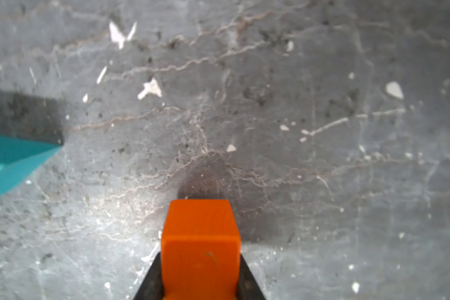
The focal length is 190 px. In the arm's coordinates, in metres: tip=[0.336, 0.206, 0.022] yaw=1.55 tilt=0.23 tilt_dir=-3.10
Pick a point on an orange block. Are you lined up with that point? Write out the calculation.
Orange block: at (200, 254)
Going straight down, the gripper lands at: (205, 261)
Gap right in the picture ~ -0.001 m
Gap up in the picture ~ 0.020 m
Picture right, in the arm's axes = (cos(yaw), sin(yaw)) = (cos(1.55), sin(1.55)) = (0.021, 1.000)
Picture up, in the arm's axes = (-sin(yaw), cos(yaw)) = (-1.000, 0.021)
Move = gap right * picture right + gap up * picture up = -0.001 * (0.021, 1.000) + 0.020 * (-1.000, 0.021) = (-0.020, -0.001) m
New position = tip + move = (0.336, 0.206) + (-0.020, -0.001) = (0.316, 0.205) m
Distance to move = sqrt((-0.020)**2 + (-0.001)**2) = 0.02002 m
Lined up (within 0.02 m)? 0.02002 >= 0.02, so no
